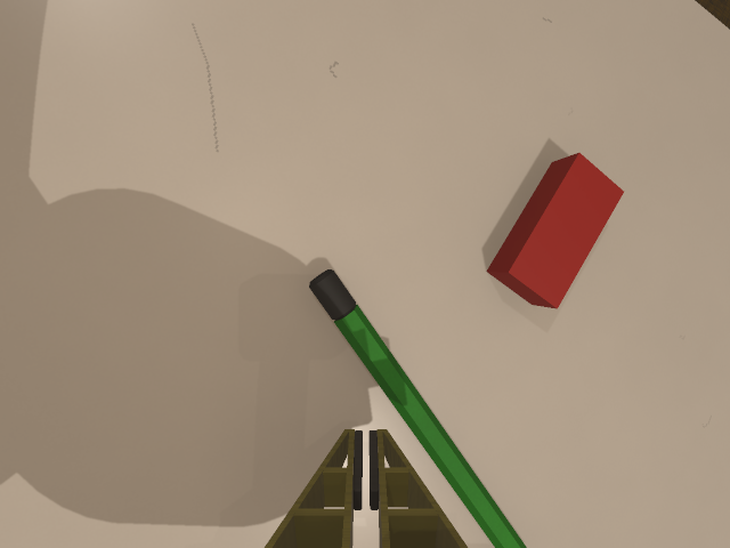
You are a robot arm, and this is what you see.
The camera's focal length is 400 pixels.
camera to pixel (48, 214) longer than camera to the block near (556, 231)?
no
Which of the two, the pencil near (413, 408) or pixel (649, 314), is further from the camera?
pixel (649, 314)
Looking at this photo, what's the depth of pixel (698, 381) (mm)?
163
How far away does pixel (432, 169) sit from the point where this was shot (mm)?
134
